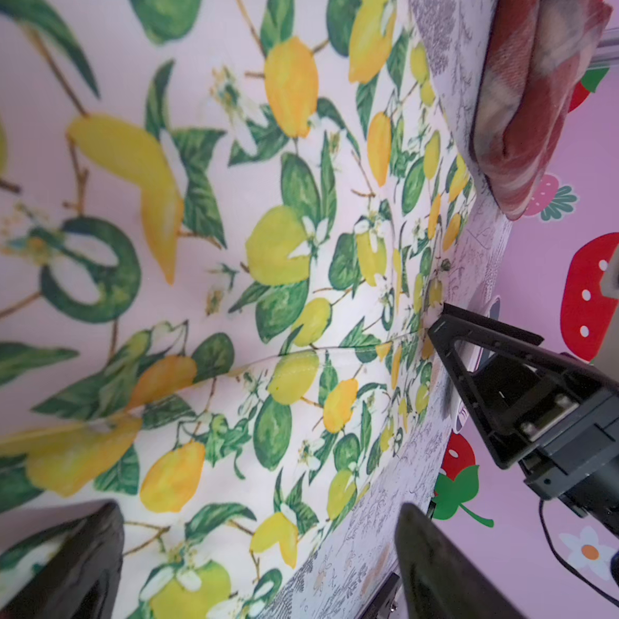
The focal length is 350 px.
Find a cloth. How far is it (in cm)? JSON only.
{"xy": [549, 24], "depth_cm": 23.6}
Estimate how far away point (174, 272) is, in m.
0.08
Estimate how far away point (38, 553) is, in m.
0.07
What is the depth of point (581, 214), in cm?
54.0
